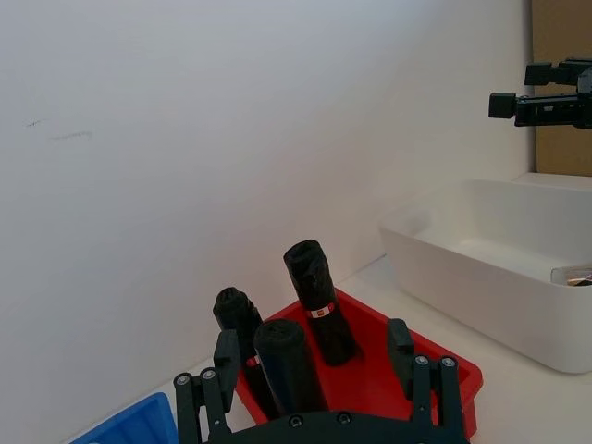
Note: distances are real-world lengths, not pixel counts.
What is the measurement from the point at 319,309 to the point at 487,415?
192 mm

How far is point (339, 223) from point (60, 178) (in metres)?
0.401

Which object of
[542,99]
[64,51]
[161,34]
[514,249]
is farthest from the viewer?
[514,249]

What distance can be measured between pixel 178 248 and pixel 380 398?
0.312m

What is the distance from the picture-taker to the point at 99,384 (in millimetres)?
474

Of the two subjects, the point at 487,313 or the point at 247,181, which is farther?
the point at 247,181

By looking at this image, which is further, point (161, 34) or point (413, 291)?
point (413, 291)

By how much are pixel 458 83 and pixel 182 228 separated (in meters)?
0.574

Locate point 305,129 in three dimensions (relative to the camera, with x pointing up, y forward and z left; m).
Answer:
(0.134, 0.556, -0.012)

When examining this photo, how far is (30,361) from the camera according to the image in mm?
431

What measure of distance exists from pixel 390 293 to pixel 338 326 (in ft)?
0.560

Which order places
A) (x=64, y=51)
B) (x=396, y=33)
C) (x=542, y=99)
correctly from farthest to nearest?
(x=396, y=33) → (x=64, y=51) → (x=542, y=99)

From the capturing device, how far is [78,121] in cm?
41.5

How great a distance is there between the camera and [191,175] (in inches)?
19.16

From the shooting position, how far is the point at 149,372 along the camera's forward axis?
503mm

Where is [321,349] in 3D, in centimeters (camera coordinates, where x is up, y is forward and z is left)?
(-16.0, 44.2, -2.9)

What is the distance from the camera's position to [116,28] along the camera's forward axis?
41.8 centimetres

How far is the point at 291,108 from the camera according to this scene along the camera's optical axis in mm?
539

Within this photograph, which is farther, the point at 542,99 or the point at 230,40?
the point at 230,40

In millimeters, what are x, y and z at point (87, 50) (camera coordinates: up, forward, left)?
(189, 408, 238)

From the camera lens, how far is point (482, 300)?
0.402 meters

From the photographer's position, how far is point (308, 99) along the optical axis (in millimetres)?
550

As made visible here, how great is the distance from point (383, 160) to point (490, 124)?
29.8 centimetres
